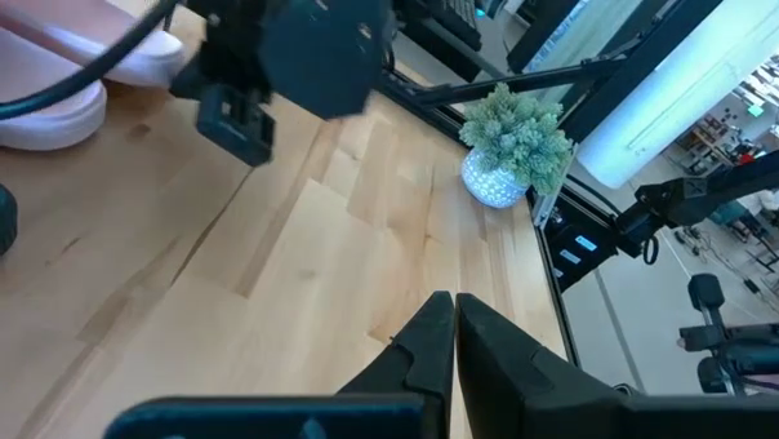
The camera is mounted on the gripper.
Relative to the gripper's current aim, how far over and up or down is the pink slide at x=49, y=129 (inches)? Digits only. Count right and down as positive. (-8.9, -1.3)
The pink slide at x=49, y=129: still ahead of the fingertips after they advance 8.4 inches in the direction they face? no
